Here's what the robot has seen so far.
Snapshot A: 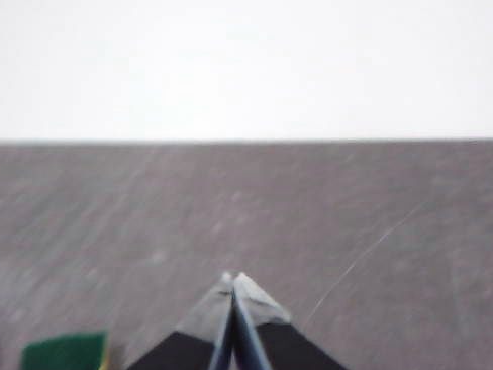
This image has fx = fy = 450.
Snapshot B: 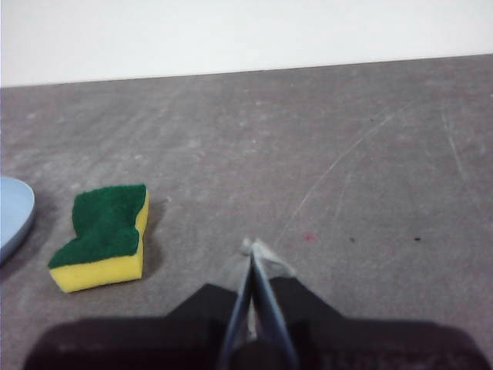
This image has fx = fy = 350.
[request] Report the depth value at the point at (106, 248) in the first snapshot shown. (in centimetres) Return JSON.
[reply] {"value_cm": 55.1}
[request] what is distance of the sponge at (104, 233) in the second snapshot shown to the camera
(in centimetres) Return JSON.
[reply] {"value_cm": 29.2}
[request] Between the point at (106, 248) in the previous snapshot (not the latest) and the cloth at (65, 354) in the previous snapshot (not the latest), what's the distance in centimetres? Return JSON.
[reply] {"value_cm": 19.7}
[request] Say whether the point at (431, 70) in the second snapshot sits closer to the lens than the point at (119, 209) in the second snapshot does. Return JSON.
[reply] {"value": false}
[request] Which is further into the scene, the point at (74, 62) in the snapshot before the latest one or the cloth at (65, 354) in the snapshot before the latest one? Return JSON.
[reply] {"value": "point at (74, 62) in the snapshot before the latest one"}
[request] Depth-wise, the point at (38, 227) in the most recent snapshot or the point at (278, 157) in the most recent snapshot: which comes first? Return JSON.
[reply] {"value": "point at (38, 227) in the most recent snapshot"}
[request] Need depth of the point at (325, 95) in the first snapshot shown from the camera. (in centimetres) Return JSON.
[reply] {"value_cm": 78.7}
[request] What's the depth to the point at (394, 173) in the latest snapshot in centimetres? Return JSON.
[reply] {"value_cm": 38.0}
